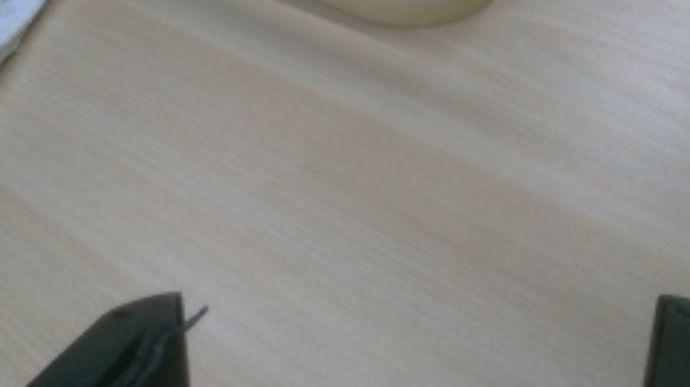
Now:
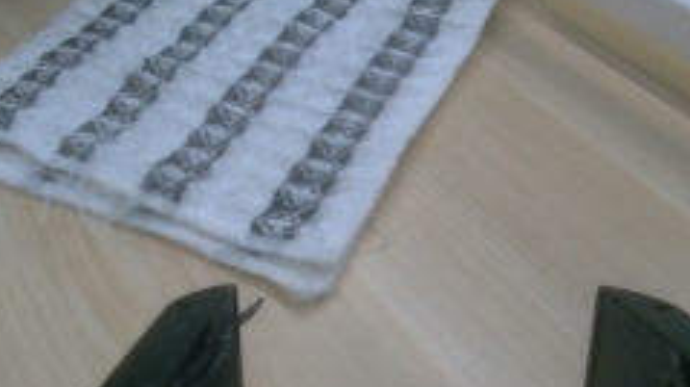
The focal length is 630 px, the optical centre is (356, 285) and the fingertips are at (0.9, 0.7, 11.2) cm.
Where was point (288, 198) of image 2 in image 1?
out of view
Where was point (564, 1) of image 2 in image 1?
out of view
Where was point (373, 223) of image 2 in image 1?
out of view
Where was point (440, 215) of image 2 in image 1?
[41, 100]
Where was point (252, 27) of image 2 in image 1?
out of view
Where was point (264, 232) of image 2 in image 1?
out of view
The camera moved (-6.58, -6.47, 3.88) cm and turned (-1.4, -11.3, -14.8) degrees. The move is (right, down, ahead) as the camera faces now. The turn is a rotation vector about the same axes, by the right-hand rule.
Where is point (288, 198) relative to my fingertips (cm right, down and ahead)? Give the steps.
Match in image 1: out of view, so can't triangulate
Estimated depth ≈ 17.7 cm
Right of the camera = (x - centre x) · depth / focal length = (288 - 356) · 17.7 / 630 = -1.9 cm
Down from the camera = (y - centre y) · depth / focal length = (198 - 285) · 17.7 / 630 = -2.4 cm
From the fingertips = (right, down, depth) - fingertips = (-1.9, -2.4, 17.7) - (0.9, 0.7, 11.2) = (-2.8, -3.1, 6.5) cm
If I closed now, would that point be between the fingertips? no
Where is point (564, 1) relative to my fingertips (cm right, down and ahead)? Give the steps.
Match in image 1: out of view, so can't triangulate
Estimated depth ≈ 19.7 cm
Right of the camera = (x - centre x) · depth / focal length = (564 - 356) · 19.7 / 630 = 6.5 cm
Down from the camera = (y - centre y) · depth / focal length = (1 - 285) · 19.7 / 630 = -8.9 cm
From the fingertips = (right, down, depth) - fingertips = (6.5, -8.9, 19.7) - (0.9, 0.7, 11.2) = (5.6, -9.6, 8.5) cm
If I closed now, would that point be between the fingertips? no
